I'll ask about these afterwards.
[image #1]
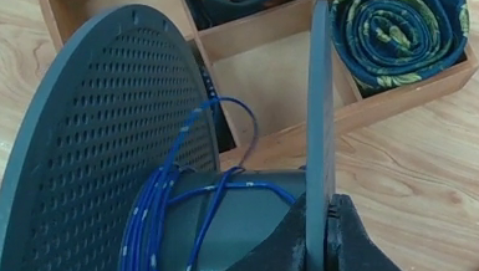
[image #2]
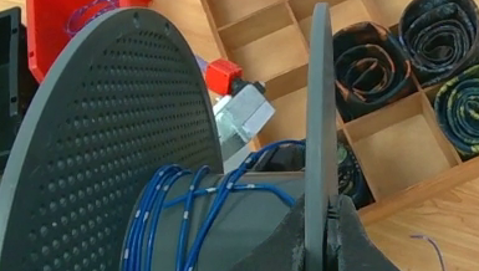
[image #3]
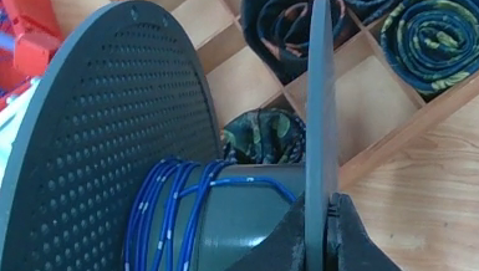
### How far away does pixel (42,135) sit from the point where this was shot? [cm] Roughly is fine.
13 cm

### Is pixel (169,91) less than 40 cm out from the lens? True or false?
true

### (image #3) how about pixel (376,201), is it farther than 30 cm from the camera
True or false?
true

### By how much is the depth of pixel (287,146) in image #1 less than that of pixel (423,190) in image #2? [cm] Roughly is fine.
12 cm

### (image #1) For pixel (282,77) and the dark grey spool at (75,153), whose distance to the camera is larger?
pixel (282,77)

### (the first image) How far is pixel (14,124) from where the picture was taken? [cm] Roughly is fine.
42 cm

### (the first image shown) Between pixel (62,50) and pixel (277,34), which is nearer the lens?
pixel (62,50)

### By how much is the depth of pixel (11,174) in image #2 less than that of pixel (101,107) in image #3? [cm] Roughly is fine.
3 cm

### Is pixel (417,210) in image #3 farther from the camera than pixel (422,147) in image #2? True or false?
false

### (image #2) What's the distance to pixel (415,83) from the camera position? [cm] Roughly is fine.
50 cm

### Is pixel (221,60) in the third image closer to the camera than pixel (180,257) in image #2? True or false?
false

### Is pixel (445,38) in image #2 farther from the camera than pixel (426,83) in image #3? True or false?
true

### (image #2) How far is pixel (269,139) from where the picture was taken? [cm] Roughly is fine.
59 cm

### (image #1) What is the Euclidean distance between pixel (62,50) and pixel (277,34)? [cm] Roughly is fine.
27 cm

